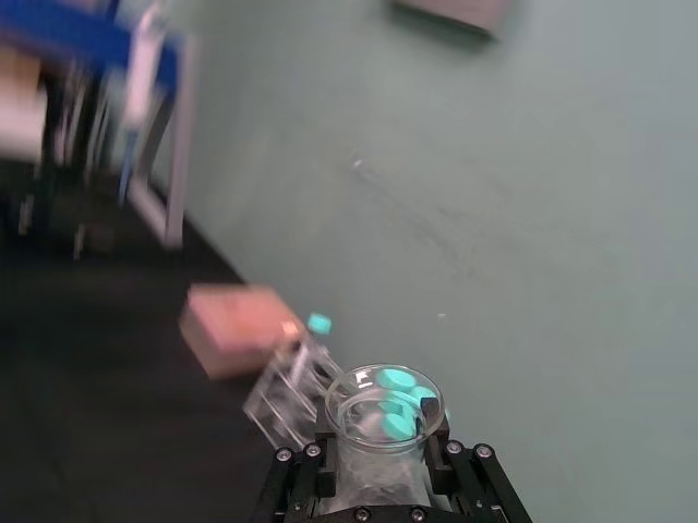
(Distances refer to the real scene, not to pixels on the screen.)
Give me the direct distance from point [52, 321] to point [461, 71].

About 65.6 centimeters.

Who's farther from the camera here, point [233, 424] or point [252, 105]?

Point [252, 105].

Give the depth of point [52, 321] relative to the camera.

About 53.8 centimeters.

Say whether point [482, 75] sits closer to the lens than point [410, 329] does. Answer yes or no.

Yes.

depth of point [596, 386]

About 55.6 centimeters.

